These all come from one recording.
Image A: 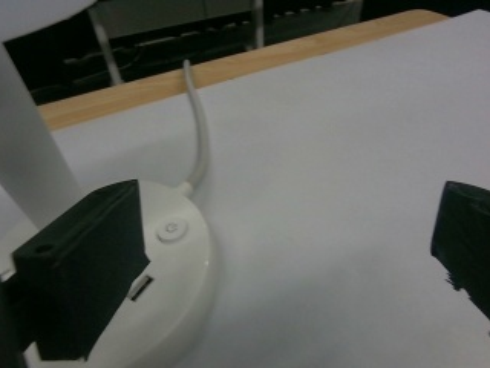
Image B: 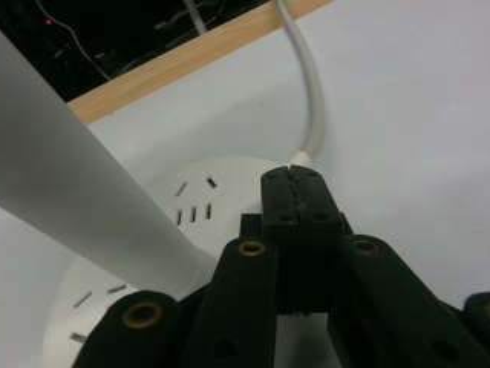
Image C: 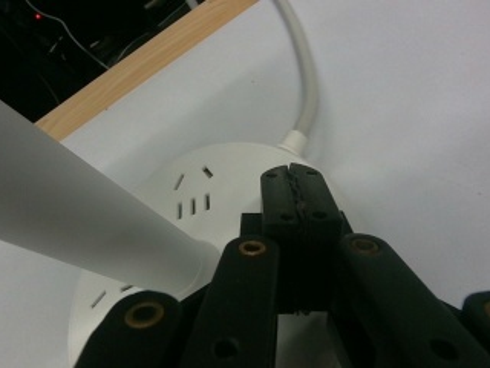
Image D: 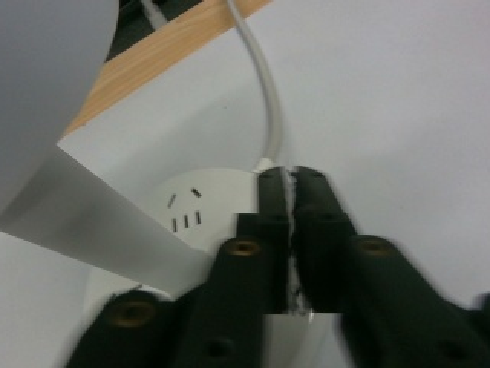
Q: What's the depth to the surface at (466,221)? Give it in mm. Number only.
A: 152
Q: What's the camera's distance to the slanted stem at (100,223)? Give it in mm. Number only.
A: 90
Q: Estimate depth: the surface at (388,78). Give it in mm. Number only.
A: 203
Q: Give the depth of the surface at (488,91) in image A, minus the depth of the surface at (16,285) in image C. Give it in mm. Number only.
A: 102
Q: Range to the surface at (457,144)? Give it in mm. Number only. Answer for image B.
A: 146
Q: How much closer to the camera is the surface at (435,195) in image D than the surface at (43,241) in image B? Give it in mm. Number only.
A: 37
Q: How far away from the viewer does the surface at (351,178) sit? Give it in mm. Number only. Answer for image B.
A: 153
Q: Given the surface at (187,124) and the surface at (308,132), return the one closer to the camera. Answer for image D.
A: surface at (308,132)
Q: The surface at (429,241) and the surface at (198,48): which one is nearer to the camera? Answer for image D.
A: surface at (429,241)
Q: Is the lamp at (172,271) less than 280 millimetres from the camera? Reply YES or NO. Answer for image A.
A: YES
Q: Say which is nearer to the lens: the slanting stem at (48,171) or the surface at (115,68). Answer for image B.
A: slanting stem at (48,171)
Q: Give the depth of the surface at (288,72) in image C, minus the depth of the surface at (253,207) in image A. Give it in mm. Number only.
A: -30
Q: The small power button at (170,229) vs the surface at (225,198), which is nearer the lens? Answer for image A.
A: small power button at (170,229)
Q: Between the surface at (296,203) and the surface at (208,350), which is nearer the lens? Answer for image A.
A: surface at (208,350)
